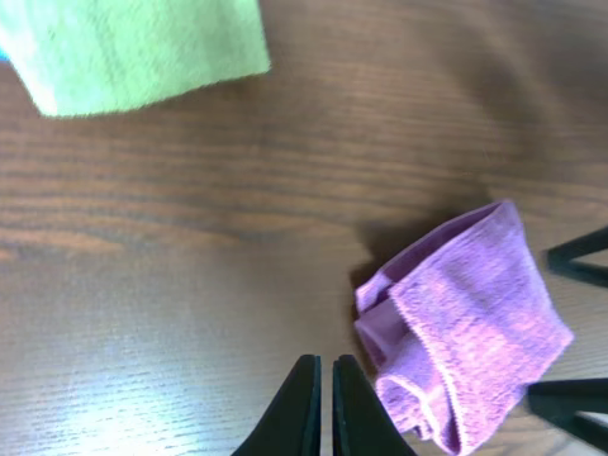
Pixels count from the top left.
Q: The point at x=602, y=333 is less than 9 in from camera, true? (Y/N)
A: N
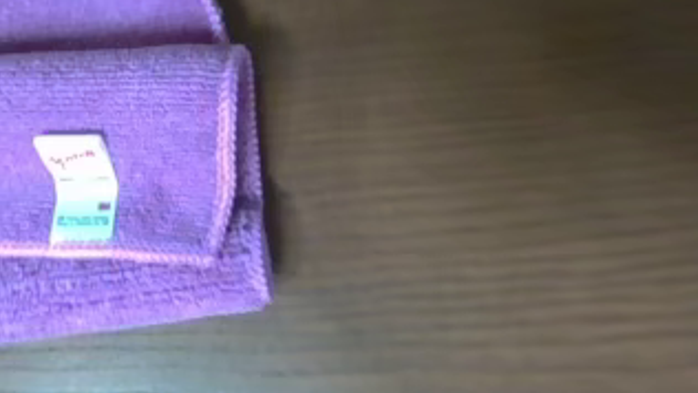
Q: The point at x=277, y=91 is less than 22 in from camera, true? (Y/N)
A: Y
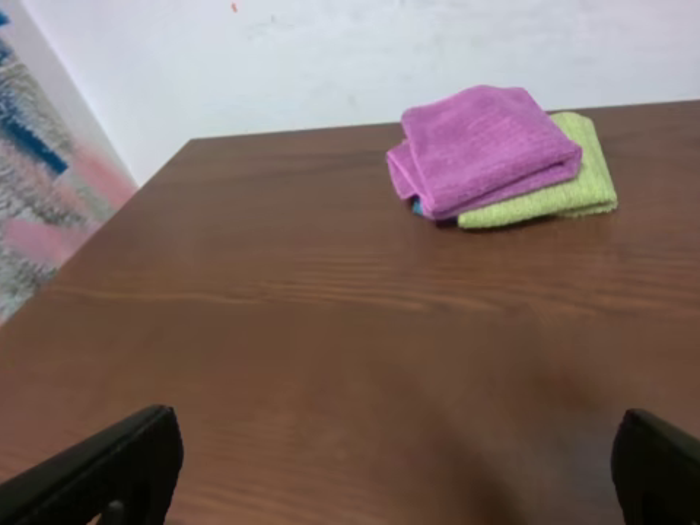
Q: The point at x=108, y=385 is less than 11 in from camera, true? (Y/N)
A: N
